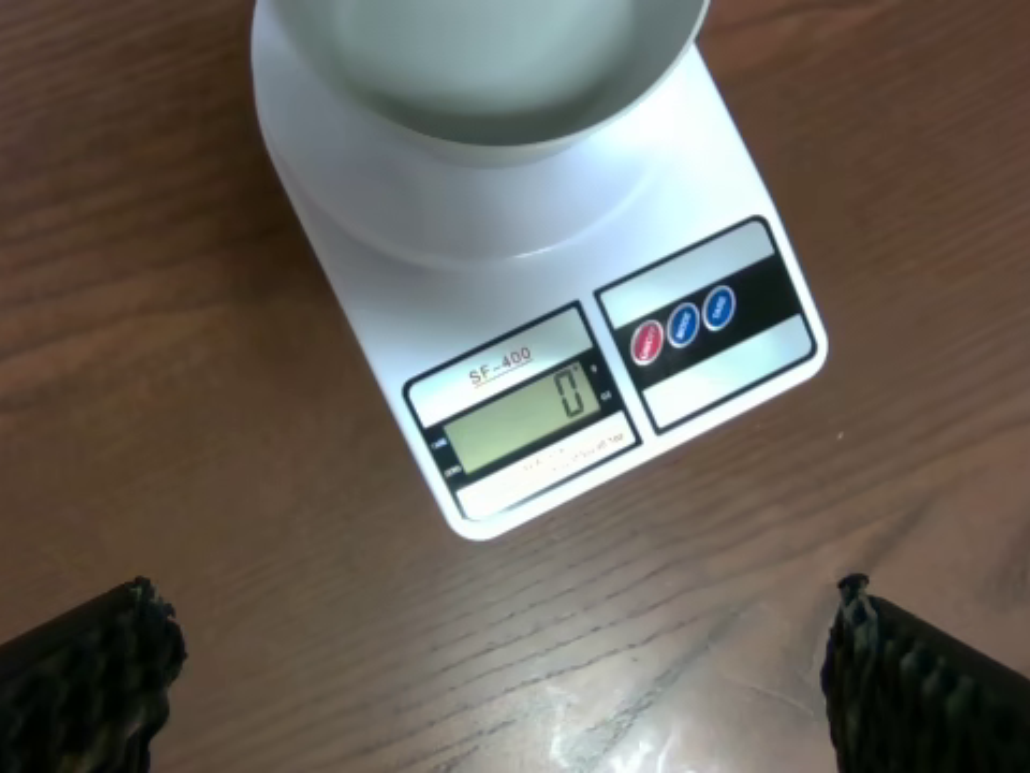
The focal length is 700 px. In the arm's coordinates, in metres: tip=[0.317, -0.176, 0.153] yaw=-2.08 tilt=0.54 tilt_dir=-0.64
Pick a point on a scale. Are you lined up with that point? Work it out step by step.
Scale: pixel (571, 288)
Where the gripper would land: (472, 519)
Offset right in the picture: about 0.033 m
Offset up in the picture: about 0.079 m
Picture right, in the arm's axes = (cos(yaw), sin(yaw)) = (cos(-2.08), sin(-2.08)) = (-0.487, -0.873)
Picture up, in the arm's axes = (-sin(yaw), cos(yaw)) = (0.873, -0.487)
Move = offset right * picture right + offset up * picture up = 0.033 * (-0.487, -0.873) + 0.079 * (0.873, -0.487) = (0.053, -0.067) m
New position = tip + move = (0.317, -0.176) + (0.053, -0.067) = (0.370, -0.243) m
Length of the move = sqrt(0.053^2 + (-0.067)^2) = 0.085 m
Lined up (within 0.02 m)? 0.085 >= 0.02, so no
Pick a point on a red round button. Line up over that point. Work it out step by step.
Red round button: pixel (646, 342)
Where the gripper would land: (472, 519)
Offset right in the picture: about 0.060 m
Offset up in the picture: about 0.061 m
Picture right, in the arm's axes = (cos(yaw), sin(yaw)) = (cos(-2.08), sin(-2.08)) = (-0.487, -0.873)
Picture up, in the arm's axes = (-sin(yaw), cos(yaw)) = (0.873, -0.487)
Move = offset right * picture right + offset up * picture up = 0.060 * (-0.487, -0.873) + 0.061 * (0.873, -0.487) = (0.024, -0.082) m
New position = tip + move = (0.317, -0.176) + (0.024, -0.082) = (0.341, -0.258) m
Length of the move = sqrt(0.024^2 + (-0.082)^2) = 0.085 m
Already lined up (within 0.02 m)? 0.085 >= 0.02, so no
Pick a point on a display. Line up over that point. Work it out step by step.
Display: pixel (552, 404)
Where the gripper would land: (472, 519)
Offset right in the picture: about 0.026 m
Offset up in the picture: about 0.039 m
Picture right, in the arm's axes = (cos(yaw), sin(yaw)) = (cos(-2.08), sin(-2.08)) = (-0.487, -0.873)
Picture up, in the arm's axes = (-sin(yaw), cos(yaw)) = (0.873, -0.487)
Move = offset right * picture right + offset up * picture up = 0.026 * (-0.487, -0.873) + 0.039 * (0.873, -0.487) = (0.021, -0.042) m
New position = tip + move = (0.317, -0.176) + (0.021, -0.042) = (0.338, -0.218) m
Length of the move = sqrt(0.021^2 + (-0.042)^2) = 0.047 m
Already lined up (within 0.02 m)? 0.047 >= 0.02, so no
